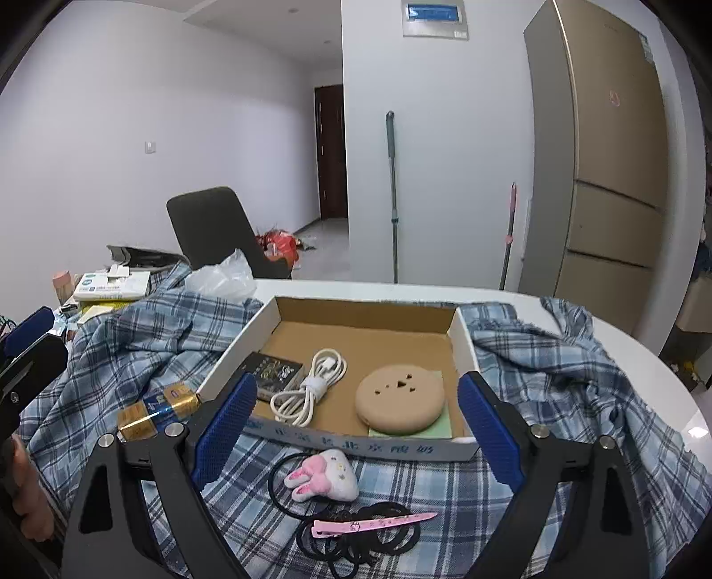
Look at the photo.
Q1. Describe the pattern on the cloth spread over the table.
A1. The cloth has a plaid pattern of crossing stripes.

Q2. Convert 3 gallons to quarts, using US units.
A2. Three US gallons equal 12 quarts.

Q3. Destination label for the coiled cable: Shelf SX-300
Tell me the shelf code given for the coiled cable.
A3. The coiled cable should go to shelf SX-300.

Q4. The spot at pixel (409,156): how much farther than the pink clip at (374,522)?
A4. The depth gap between the pink clip at (374,522) and the farther spot at pixel (409,156) is 105.5 centimeters.

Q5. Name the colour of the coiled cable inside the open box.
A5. White

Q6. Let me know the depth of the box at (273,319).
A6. Relative to the camera, the box at (273,319) sits at a depth of 34.8 centimeters.

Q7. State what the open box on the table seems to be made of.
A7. Cardboard

